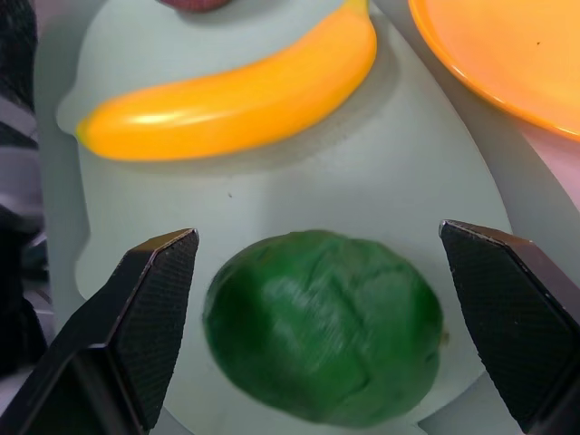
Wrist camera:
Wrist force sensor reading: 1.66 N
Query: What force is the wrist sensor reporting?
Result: The wrist sensor is reporting a force of 1.66 N.
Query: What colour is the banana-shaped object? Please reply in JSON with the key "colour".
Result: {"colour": "yellow-orange"}
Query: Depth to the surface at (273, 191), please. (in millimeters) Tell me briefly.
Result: Somewhere near 153mm.
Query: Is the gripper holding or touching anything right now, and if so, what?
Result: The gripper doesn't appear to be holding anything, as its jaws are open on either side of a rounded object.
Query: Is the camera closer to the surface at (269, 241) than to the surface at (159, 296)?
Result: No
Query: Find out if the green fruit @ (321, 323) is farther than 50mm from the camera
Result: Yes
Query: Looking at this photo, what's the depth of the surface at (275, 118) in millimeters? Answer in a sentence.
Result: It's roughly 148mm from the lens.
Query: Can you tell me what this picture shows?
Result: An open black gripper is positioned around a rounded green object on a pale grey-green surface, with a yellow-orange banana-shaped object nearby and part of an orange dish at the upper right.
